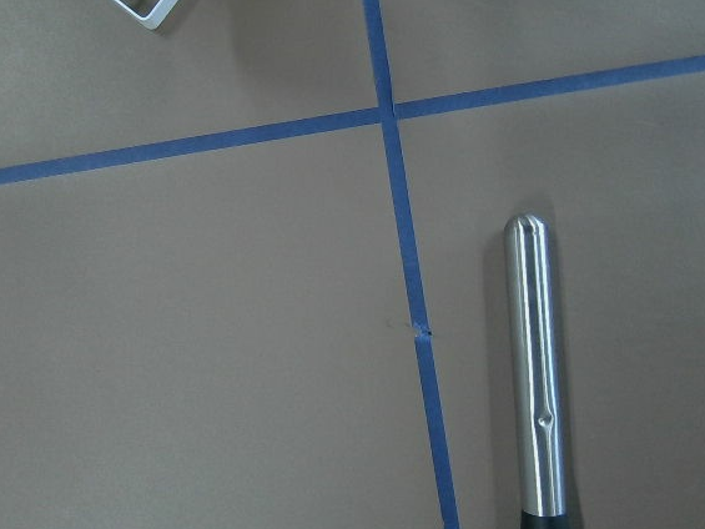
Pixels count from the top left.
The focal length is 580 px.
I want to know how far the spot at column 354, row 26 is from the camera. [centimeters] approx. 35.9 centimeters
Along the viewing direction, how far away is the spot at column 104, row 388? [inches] approx. 14.1 inches
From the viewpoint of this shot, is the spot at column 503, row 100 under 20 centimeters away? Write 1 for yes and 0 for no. 0
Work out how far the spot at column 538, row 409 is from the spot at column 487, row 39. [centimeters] approx. 22.4 centimeters
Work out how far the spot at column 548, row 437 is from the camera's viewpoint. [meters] approx. 0.343 meters
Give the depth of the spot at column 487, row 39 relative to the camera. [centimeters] approx. 35.8 centimeters
